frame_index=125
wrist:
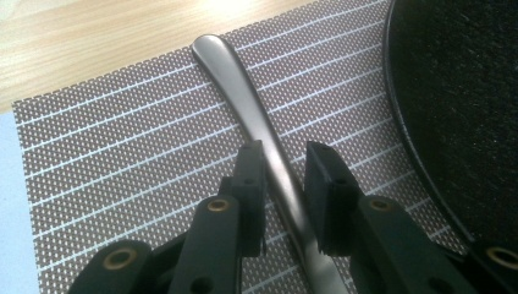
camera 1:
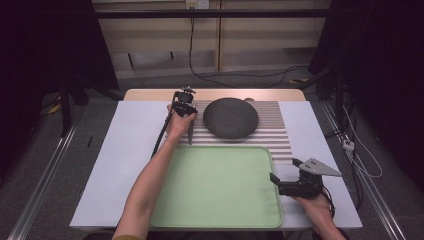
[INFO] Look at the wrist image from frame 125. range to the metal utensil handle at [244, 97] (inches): 4.7
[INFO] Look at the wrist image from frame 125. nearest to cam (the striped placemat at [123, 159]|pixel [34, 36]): striped placemat at [123, 159]
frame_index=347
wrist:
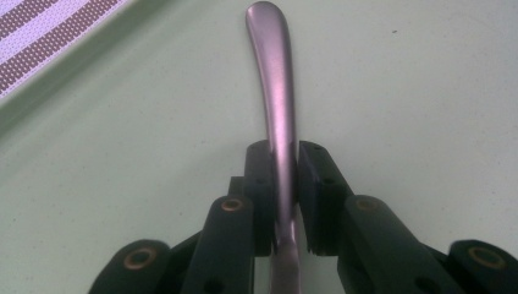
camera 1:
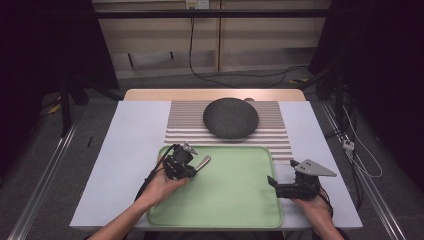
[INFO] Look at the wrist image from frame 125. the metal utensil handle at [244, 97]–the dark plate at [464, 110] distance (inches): 3.7
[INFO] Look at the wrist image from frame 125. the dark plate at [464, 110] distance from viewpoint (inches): 4.3
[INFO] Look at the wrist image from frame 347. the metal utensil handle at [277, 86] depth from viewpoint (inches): 4.2
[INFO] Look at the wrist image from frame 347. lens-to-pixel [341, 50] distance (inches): 5.1
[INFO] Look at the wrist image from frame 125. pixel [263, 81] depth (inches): 5.0
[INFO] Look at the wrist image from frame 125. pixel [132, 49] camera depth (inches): 6.1
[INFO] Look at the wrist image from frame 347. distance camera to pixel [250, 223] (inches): 2.5
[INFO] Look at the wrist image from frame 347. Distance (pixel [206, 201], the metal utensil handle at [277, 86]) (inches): 2.2
